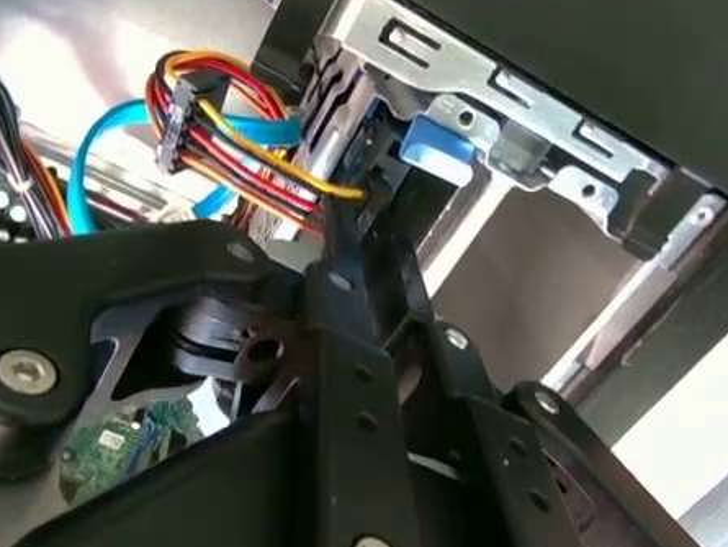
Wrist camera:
Q1. How far off is the spot at pixel [648, 544] from whoever took this picture in millimeters?
A1. 96

Q2. Report the depth value at the spot at pixel [139, 138]. Answer in millimeters.
A2. 297

Q3. What's the camera depth reading for the spot at pixel [241, 438] in millimeters?
A3. 80

Q4. Work out whether the spot at pixel [355, 292] or the spot at pixel [154, 143] is the more distant one.
A4. spot at pixel [154, 143]

Q5. Tell which is farther away: the spot at pixel [727, 151] or the spot at pixel [300, 467].
A5. spot at pixel [727, 151]

